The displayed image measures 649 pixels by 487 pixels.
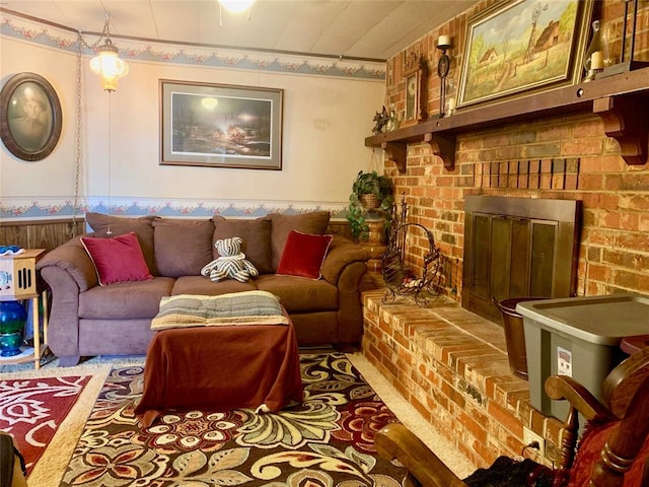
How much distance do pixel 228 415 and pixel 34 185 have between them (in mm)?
2558

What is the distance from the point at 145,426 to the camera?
8.20 ft

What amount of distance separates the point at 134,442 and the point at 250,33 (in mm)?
3164

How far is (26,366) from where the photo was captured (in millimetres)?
3285

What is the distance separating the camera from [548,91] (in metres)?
2.34

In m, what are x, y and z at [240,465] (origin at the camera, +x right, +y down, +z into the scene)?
(-0.37, 0.98, 2.18)

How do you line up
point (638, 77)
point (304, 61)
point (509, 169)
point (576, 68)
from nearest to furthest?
point (638, 77)
point (576, 68)
point (509, 169)
point (304, 61)

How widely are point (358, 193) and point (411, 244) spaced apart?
766 millimetres

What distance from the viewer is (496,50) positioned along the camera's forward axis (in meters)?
2.92

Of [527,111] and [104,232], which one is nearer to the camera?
[527,111]

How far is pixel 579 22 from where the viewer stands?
2311 mm

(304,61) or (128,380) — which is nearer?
(128,380)

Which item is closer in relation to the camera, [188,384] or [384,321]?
[188,384]

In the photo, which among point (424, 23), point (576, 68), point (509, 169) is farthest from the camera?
point (424, 23)

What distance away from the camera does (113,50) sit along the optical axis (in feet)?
11.7

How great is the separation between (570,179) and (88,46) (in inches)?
152

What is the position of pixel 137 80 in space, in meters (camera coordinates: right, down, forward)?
(-1.63, -1.42, 4.29)

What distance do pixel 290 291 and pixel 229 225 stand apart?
943 mm

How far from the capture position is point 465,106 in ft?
10.3

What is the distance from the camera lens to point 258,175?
461 cm

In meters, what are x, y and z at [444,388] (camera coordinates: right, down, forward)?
(0.60, 0.72, 2.47)

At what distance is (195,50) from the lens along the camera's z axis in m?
4.37

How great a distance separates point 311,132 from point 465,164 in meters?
1.81
